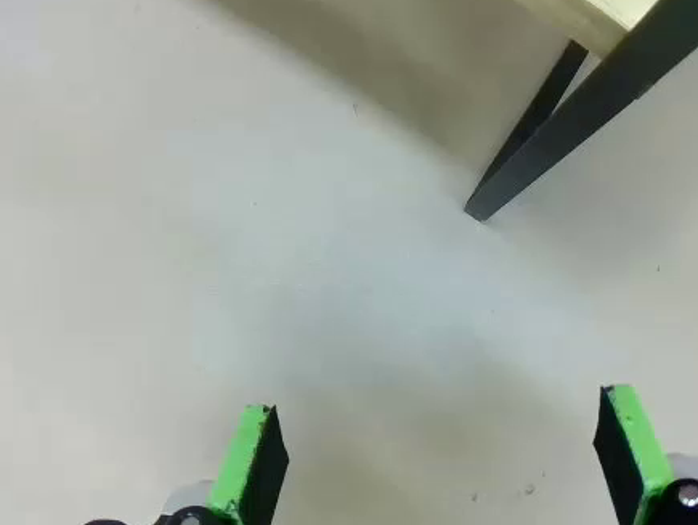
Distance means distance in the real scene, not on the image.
Kindly provide the distance between the spot at (393, 159) and the spot at (320, 154).
Answer:
3.2 centimetres
If I'm looking through this camera, how far away is the spot at (393, 159)?
Answer:
25.1 centimetres
How much distance separates the camera from the spot at (108, 126)?
Answer:
25.2 centimetres
Compute the depth of the spot at (374, 524) in camera coordinates.
Answer:
23.6 centimetres
what is distance of the spot at (320, 154) to the camera
Answer:
25.1 centimetres
Can you tell how far the spot at (12, 42) is from the camera?
Answer:
25.6 centimetres
How far away from the viewer does the spot at (507, 79) sit?
Answer:
25.5 centimetres
Distance from camera to the spot at (71, 206): does it exceed 10 centimetres? Yes or no?
Answer:
Yes
